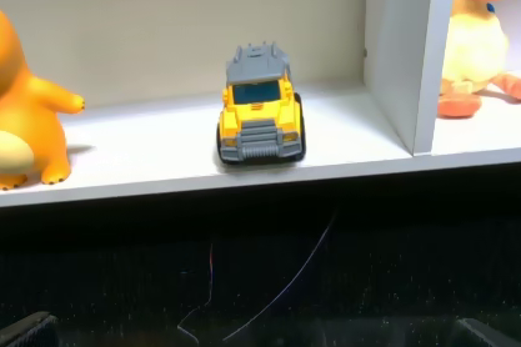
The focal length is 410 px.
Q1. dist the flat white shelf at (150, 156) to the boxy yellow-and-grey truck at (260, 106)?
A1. Around 0.113 metres.

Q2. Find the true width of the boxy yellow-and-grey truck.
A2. Around 0.055 metres.

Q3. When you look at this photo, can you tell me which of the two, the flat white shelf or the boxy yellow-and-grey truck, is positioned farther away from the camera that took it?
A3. The flat white shelf.

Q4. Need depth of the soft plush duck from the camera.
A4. Around 0.308 metres.

